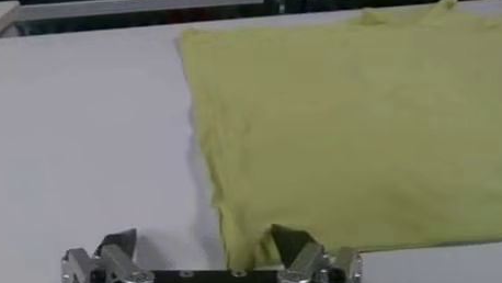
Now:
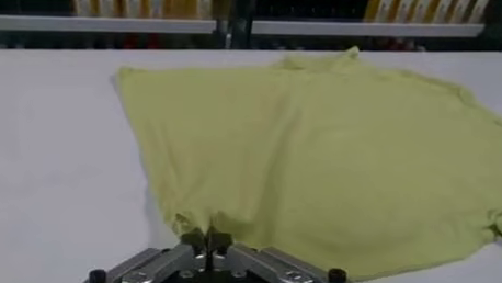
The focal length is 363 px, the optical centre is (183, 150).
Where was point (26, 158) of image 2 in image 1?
[81, 143]
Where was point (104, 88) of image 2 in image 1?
[156, 65]
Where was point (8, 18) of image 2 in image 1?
[55, 5]
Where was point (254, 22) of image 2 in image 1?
out of view
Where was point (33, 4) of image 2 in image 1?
out of view
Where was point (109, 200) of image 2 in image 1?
[171, 185]
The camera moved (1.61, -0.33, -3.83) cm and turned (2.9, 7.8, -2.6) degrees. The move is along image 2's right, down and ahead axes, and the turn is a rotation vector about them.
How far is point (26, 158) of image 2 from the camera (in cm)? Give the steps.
In image 1: (81, 143)
Lens distortion: small
Without the rotation = (81, 143) rotated by (-2.9, -7.8, 2.6) degrees = (25, 155)
Disparity in y = 155 - 158 = -3 px, too small to triangulate
Depth by eye: about 35.6 cm
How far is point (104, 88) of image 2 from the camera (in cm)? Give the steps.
In image 1: (156, 65)
Lens distortion: small
Without the rotation = (156, 65) rotated by (-2.9, -7.8, 2.6) degrees = (110, 81)
Disparity in y = 81 - 88 = -7 px, too small to triangulate
Depth by eye: about 50.3 cm
